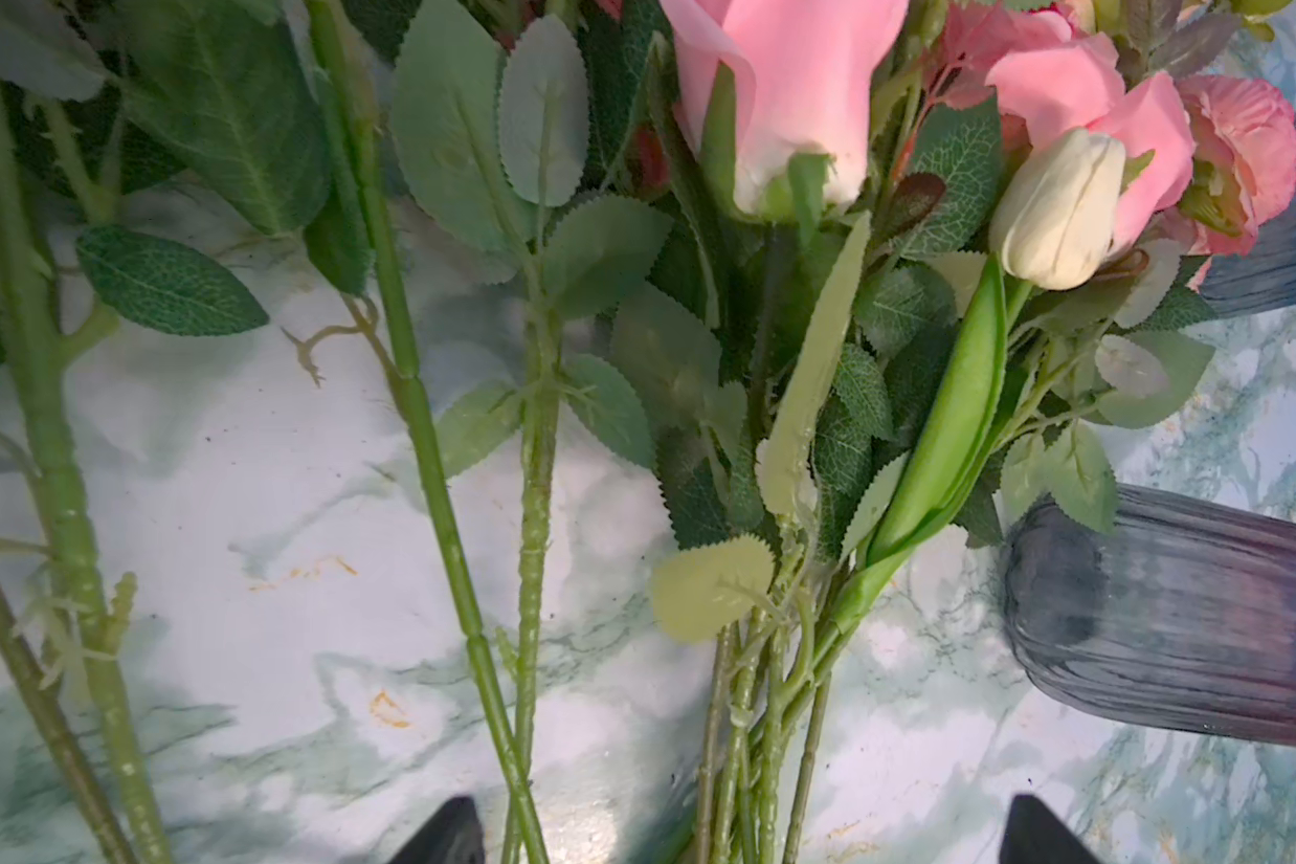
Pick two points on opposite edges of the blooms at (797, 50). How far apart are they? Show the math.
Physical span ≈ 4.8 cm
Edge pixels: (677, 58), (892, 45)
Apparent span = √((892 - 677)² + (58 - 45)²) = 215 px
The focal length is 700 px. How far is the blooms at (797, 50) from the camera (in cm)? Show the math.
Depth = focal length × physical span / apparent span = 700 × 4.8 / 215 = 15.6 cm
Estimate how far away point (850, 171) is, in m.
0.16
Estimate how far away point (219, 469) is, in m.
0.17
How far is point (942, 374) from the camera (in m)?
0.23
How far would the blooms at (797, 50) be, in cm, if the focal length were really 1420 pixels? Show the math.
Depth = focal length × physical span / apparent span = 1420 × 4.8 / 215 = 31.7 cm
